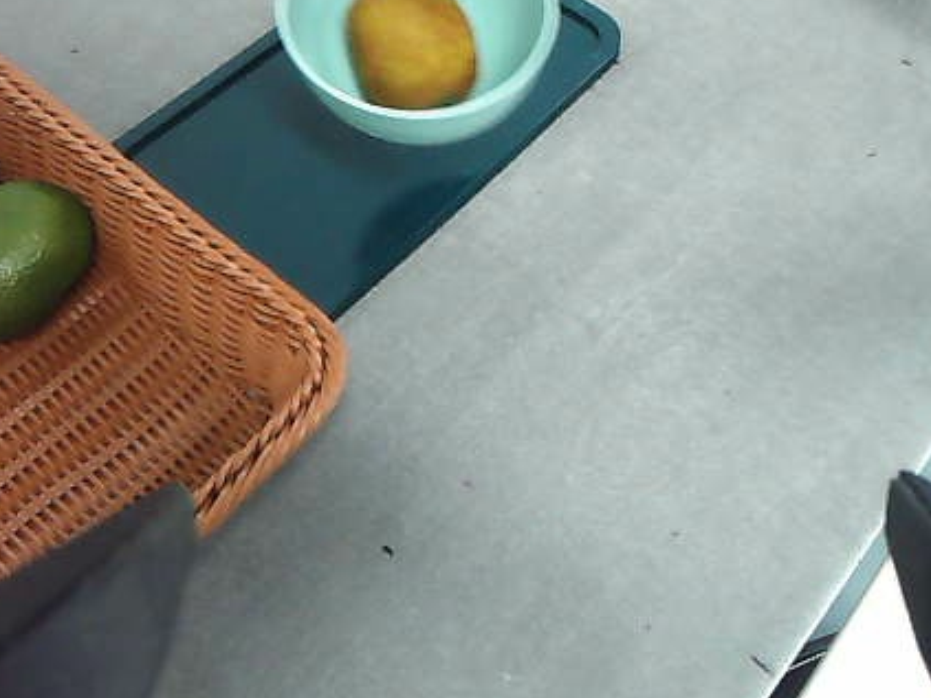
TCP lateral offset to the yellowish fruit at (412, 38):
2.6 inches left.
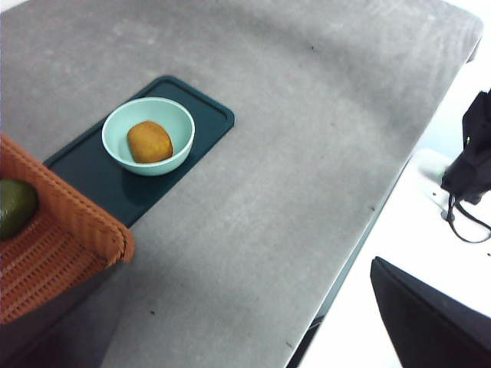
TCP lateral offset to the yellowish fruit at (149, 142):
5.4 inches left.
